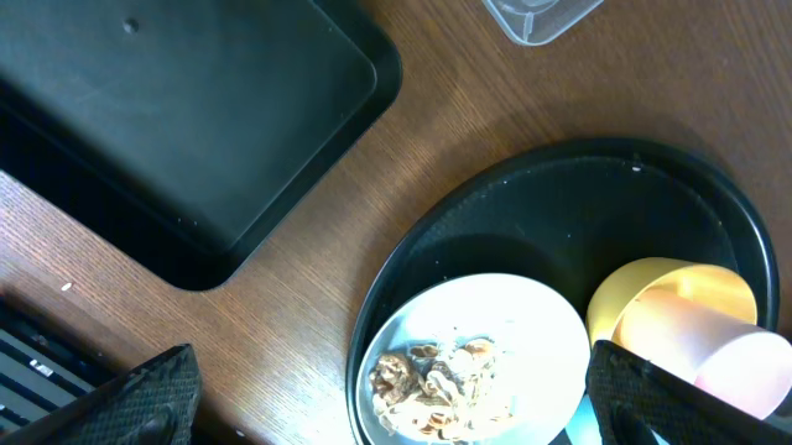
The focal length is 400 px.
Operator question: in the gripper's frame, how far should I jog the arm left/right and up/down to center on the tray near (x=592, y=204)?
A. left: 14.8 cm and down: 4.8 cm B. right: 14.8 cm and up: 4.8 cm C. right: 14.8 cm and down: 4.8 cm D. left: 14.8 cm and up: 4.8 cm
C. right: 14.8 cm and down: 4.8 cm

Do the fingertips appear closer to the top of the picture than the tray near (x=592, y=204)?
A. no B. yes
A. no

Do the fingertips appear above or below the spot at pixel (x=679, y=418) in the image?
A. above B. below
A. above

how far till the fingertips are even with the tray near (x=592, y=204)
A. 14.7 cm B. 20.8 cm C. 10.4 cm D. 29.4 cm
B. 20.8 cm

